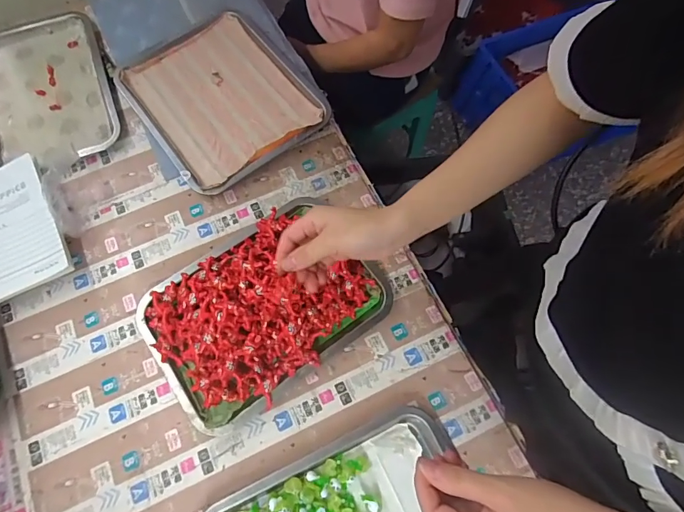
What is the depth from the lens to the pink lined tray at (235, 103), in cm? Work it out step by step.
Edges: (159, 144), (285, 63)
True size across the view ≈ 25.2 cm
Size in the image = √((285 − 159)² + (144 − 63)²) = 150 px
Focal length ≈ 410 px
Depth = focal length × true size / size in the image = 410 × 25.2 / 150 = 68.9 cm
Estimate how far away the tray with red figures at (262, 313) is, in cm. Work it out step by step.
Edges: (178, 403), (382, 271)
True size across the view ≈ 32.0 cm
Size in the image = √((382 − 178)² + (403 − 271)²) = 243 px
Depth = focal length × true size / size in the image = 410 × 32.0 / 243 = 54.0 cm
